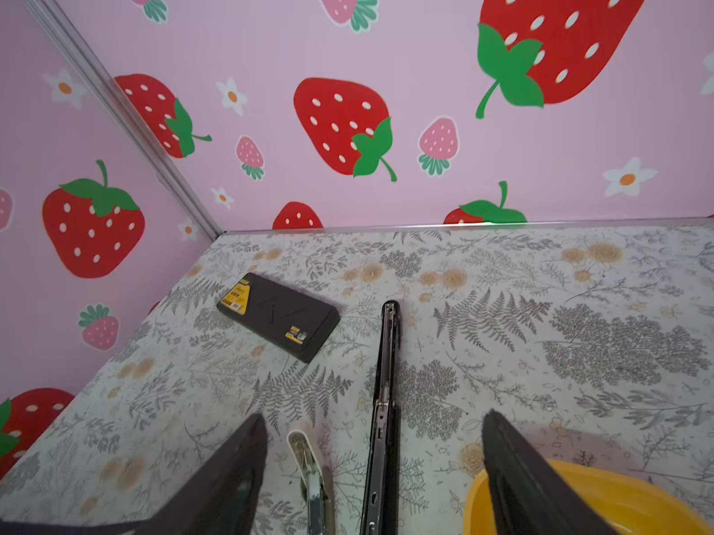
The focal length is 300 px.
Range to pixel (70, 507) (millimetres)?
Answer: 431 mm
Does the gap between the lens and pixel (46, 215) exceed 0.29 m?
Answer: Yes
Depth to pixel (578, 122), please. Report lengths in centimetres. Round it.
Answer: 40 cm
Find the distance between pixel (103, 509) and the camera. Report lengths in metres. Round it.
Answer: 0.41 m
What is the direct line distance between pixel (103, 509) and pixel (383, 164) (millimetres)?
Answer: 621 mm
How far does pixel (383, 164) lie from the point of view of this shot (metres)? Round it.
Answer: 0.56 m
